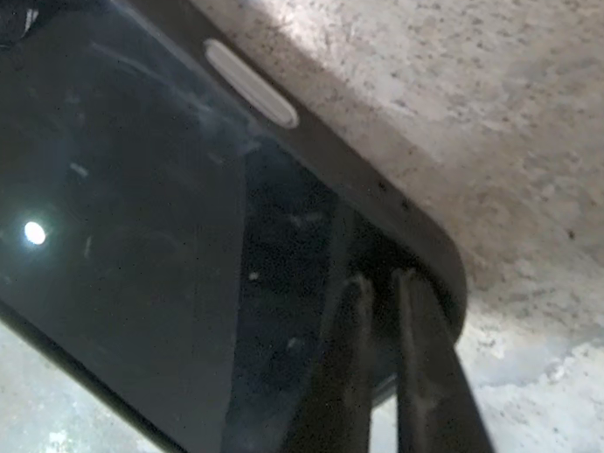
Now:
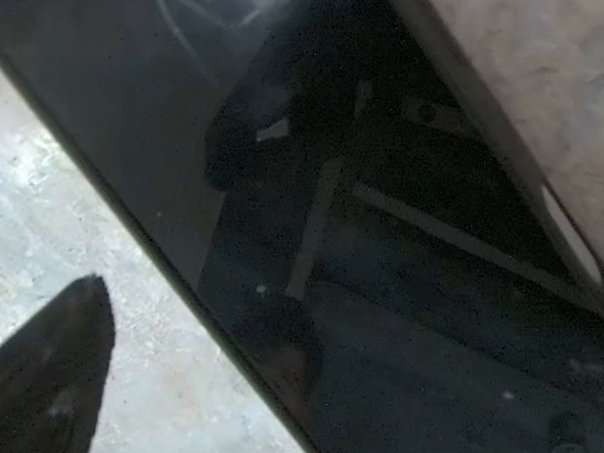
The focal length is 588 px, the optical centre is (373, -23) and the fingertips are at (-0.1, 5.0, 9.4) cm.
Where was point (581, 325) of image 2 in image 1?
[295, 178]
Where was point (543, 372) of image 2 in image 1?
[271, 238]
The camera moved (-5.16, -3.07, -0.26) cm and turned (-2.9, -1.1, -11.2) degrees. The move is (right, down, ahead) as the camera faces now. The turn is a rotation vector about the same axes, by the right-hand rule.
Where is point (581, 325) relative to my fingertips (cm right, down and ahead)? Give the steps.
Same point in image 1: (295, 178)
Lens distortion: small
With the camera's turn undone = (295, 178) rotated by (2.9, 1.1, 11.2) degrees = (273, 128)
Disparity in x = 273 − 581 = -308 px
Pixels from centre = 273 − 373 = -100 px
Depth = (focal length × move right − pixels from centre × move ahead) ÷ disparity = (588 × (-5.16) − (-100) × (-0.26)) ÷ (-308) = (-3034.08 − 26) ÷ (-308) = -3060.08 ÷ (-308) = 9.9 cm
Right of the camera ≈ 3.5 cm
Down from the camera ≈ 5.5 cm
Offset = (right, down, depth) − fingertips = (3.5, 5.5, 9.9) − (-0.1, 5.0, 9.4) = (3.6, 0.5, 0.5) cm
Between the fingers? maybe
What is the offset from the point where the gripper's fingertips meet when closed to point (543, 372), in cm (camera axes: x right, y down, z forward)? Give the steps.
Same point in image 1: (271, 238)
Lens distortion: small
With the camera's turn undone = (271, 238) rotated by (2.9, 1.1, 11.2) degrees = (240, 180)
Disparity in x = 240 − 543 = -303 px
Pixels from centre = 240 − 373 = -133 px
Depth = (focal length × move right − pixels from centre × move ahead) ÷ disparity = (588 × (-5.16) − (-133) × (-0.26)) ÷ (-303) = (-3034.08 − 34.58) ÷ (-303) = -3068.66 ÷ (-303) = 10.1 cm
Right of the camera ≈ 2.9 cm
Down from the camera ≈ 6.3 cm
Offset = (right, down, depth) − fingertips = (2.9, 6.3, 10.1) − (-0.1, 5.0, 9.4) = (3.0, 1.3, 0.7) cm
Between the fingers? maybe
